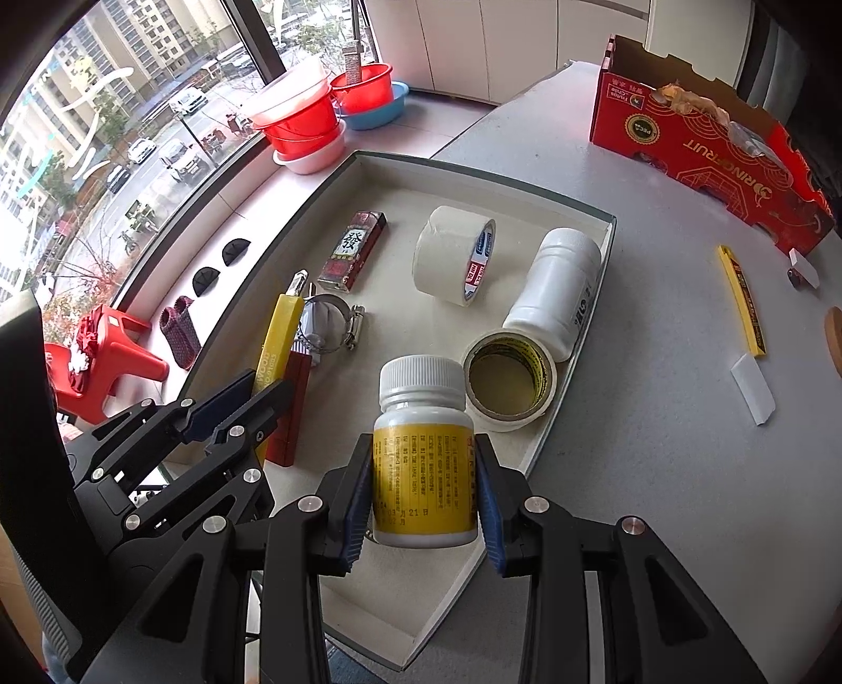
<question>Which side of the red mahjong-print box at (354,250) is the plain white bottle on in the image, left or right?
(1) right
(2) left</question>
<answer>1</answer>
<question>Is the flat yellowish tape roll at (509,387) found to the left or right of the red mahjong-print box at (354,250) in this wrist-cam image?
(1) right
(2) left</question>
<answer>1</answer>
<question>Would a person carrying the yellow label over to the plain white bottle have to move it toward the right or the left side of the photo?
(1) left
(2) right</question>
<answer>2</answer>
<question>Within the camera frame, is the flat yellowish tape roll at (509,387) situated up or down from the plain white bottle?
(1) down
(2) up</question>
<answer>1</answer>
